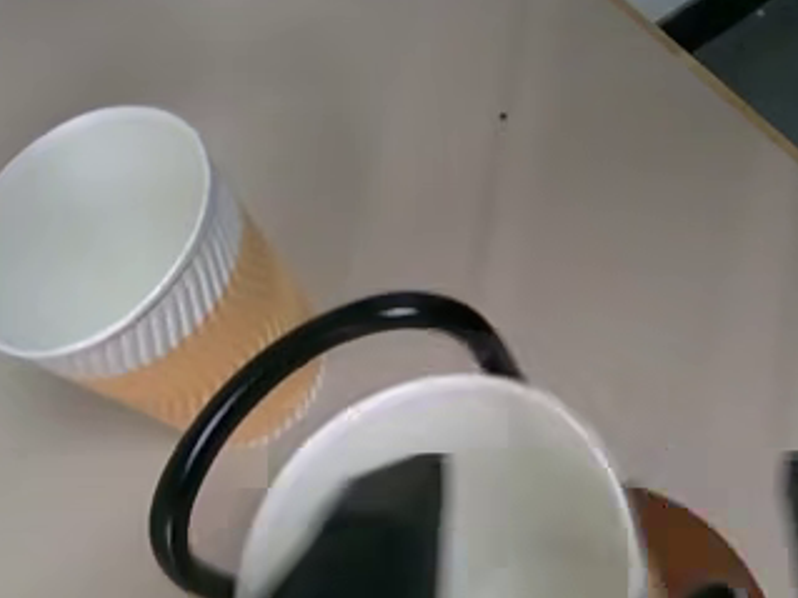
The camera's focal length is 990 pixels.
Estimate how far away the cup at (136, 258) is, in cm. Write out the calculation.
True size ≈ 6.2 cm
Edge pixels: (27, 360), (221, 179)
Apparent size = √((221 − 27)² + (360 − 179)²) = 265 px
Distance from the camera = focal length × true size ÷ apparent size = 990 × 6.2 ÷ 265 = 23.2 cm
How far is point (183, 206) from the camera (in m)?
0.247
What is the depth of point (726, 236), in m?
0.283
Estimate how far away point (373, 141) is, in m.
0.330
